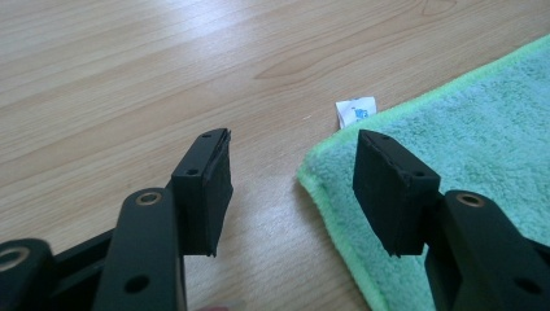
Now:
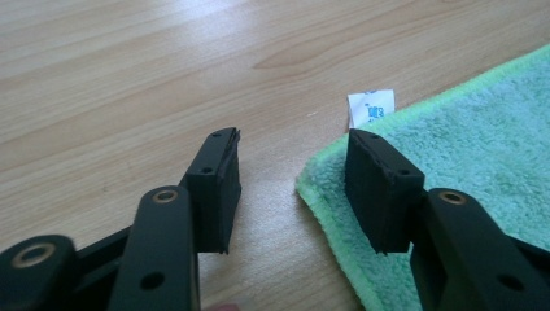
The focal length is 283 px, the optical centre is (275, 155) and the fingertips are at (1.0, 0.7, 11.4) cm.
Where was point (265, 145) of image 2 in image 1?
[266, 145]
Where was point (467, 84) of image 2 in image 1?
[443, 88]
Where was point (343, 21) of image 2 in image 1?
[333, 35]
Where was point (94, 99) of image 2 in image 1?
[115, 108]
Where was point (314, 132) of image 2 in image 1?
[309, 133]
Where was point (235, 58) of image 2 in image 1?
[238, 70]
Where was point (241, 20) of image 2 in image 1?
[243, 36]
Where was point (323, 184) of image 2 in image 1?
[321, 174]
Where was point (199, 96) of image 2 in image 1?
[207, 104]
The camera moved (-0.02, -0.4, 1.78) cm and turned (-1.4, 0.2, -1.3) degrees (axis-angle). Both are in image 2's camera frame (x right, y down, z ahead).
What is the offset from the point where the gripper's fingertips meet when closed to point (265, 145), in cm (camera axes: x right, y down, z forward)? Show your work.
In image 1: (266, 145)
Lens distortion: small
Without the rotation = (266, 145) rotated by (1.4, -0.2, 1.3) degrees = (265, 138)
Shift in y = 138 − 145 = -7 px, too small to triangulate
Depth by eye ≈ 12.1 cm
Right of the camera = (x − centre x) × depth ÷ focal length = (265 − 275) × 12.1 ÷ 283 = -0.4 cm
Down from the camera = (y − centre y) × depth ÷ focal length = (145 − 155) × 12.1 ÷ 283 = -0.4 cm
From the fingertips = (right, down, depth) − fingertips = (-0.4, -0.4, 12.1) − (1.0, 0.7, 11.4) = (-1.4, -1.1, 0.7) cm
Would closing now pinch that exact spot? maybe
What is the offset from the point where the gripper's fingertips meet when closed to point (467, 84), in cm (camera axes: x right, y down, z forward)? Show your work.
In image 1: (443, 88)
Lens distortion: small
Without the rotation = (443, 88) rotated by (1.4, -0.2, 1.3) degrees = (444, 85)
Shift in x = 444 − 467 = -23 px
Pixels from centre = 444 − 275 = 169 px
Depth = (focal length × move right − pixels from centre × move ahead) ÷ shift = (283 × (-0.02) − 169 × 1.78) ÷ (-23) = (-5.66 − 300.82) ÷ (-23) = -306.48 ÷ (-23) = 13.3 cm
Right of the camera ≈ 9.2 cm
Down from the camera ≈ -3.4 cm
From the fingertips = (right, down, depth) − fingertips = (9.2, -3.4, 13.3) − (1.0, 0.7, 11.4) = (8.2, -4.1, 1.9) cm
Would closing now pinch that exact spot? no
